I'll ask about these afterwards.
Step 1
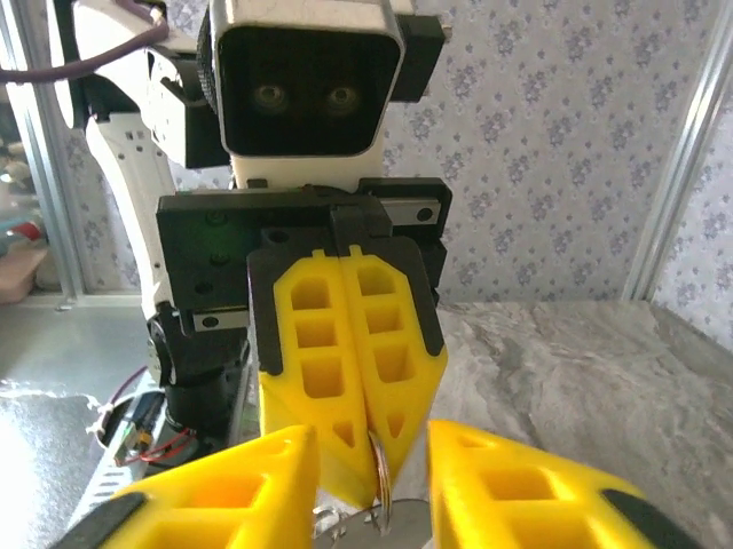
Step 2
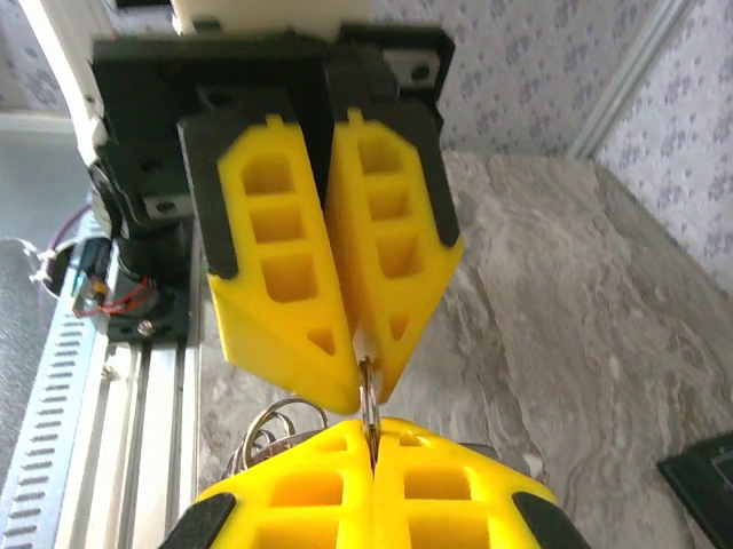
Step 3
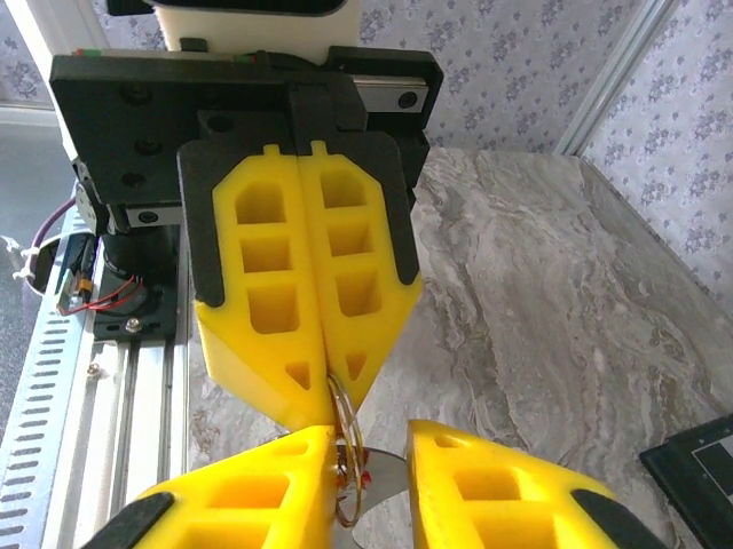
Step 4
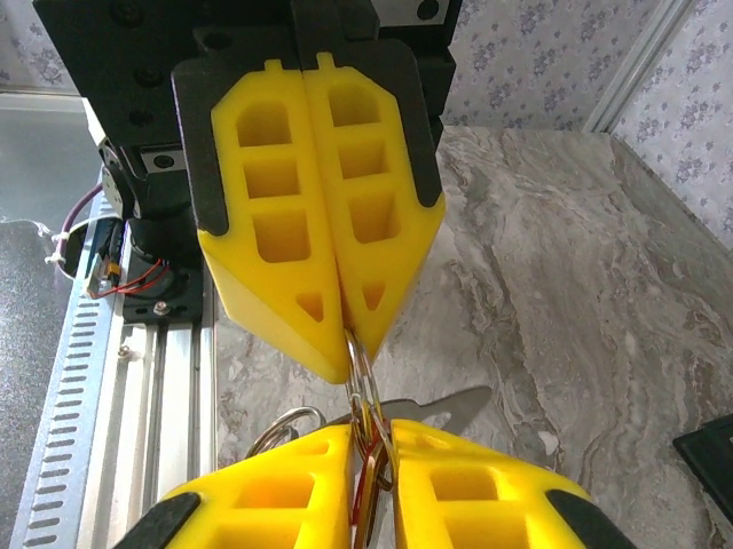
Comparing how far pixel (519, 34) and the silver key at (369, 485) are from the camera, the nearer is the silver key at (369, 485).
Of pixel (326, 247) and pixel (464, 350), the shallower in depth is pixel (326, 247).
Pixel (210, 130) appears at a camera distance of 88 mm.
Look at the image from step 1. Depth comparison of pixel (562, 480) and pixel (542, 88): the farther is pixel (542, 88).
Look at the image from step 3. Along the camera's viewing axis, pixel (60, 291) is 407 mm out.
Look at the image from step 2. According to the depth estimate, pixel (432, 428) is 414 mm from the camera.
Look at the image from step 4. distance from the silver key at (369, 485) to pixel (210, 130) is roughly 75 mm
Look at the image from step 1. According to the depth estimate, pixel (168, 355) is 411 mm from the camera.
